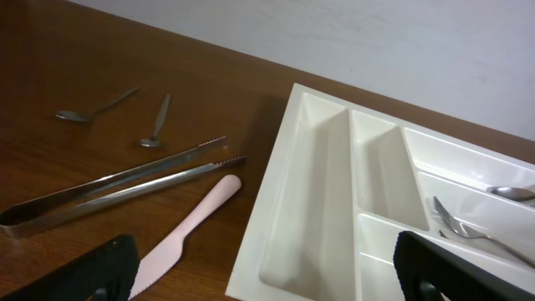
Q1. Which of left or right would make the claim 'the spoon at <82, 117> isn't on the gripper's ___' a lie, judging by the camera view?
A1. left

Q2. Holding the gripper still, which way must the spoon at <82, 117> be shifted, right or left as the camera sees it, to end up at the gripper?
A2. right

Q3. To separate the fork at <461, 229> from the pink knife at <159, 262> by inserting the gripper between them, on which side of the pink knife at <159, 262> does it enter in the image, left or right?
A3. right

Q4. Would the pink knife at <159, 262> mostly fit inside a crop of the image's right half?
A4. no

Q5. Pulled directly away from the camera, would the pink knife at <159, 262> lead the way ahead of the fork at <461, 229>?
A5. no

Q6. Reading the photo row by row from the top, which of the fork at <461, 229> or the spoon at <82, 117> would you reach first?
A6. the spoon

